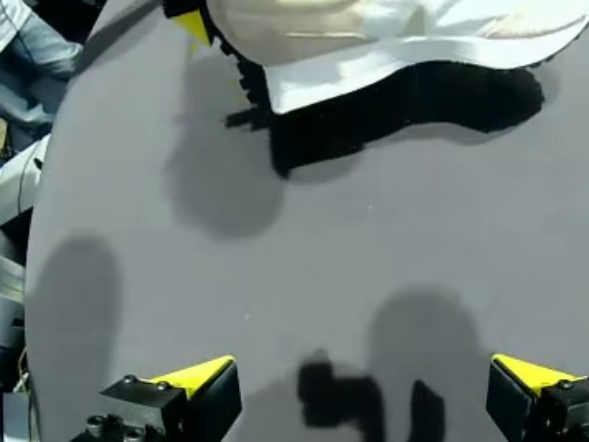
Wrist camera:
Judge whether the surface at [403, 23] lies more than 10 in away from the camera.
no

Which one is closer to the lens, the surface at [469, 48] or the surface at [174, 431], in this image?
Should be the surface at [174, 431].

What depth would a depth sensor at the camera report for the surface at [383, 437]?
Somewhere near 7.2 in.

